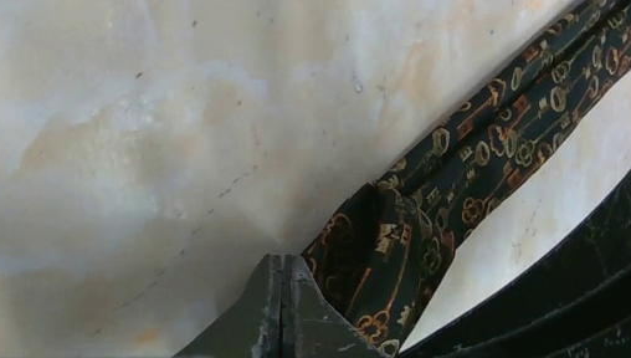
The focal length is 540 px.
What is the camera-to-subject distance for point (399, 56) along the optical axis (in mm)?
173

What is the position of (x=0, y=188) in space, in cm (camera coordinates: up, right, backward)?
(-0.2, -6.3, -10.3)

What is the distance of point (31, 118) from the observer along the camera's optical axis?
0.343 feet

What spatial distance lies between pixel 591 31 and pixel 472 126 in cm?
9.4

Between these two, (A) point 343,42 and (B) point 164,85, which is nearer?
(B) point 164,85

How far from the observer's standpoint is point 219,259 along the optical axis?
0.460 feet

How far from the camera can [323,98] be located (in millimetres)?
155

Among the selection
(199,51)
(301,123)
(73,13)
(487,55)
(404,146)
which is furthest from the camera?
(487,55)

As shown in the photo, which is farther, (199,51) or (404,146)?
(404,146)

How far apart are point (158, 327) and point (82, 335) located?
0.019 m

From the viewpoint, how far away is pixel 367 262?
152 millimetres

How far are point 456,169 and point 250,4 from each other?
0.095m

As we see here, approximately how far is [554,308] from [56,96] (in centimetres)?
12.0

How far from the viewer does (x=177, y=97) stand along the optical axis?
0.410 ft

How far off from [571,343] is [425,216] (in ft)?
0.210

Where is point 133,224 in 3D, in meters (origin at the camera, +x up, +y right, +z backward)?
(-0.011, -0.043, -0.123)

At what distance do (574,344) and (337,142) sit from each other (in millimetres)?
81

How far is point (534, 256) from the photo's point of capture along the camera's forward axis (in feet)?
0.849

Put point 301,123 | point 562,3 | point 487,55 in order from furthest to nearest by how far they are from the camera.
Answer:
point 562,3 → point 487,55 → point 301,123

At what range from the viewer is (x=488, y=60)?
8.11 inches

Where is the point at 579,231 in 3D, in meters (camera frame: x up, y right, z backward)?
(-0.012, 0.062, -0.129)

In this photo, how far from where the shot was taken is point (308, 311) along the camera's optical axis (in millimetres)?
101

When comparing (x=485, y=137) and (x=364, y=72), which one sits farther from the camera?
(x=485, y=137)
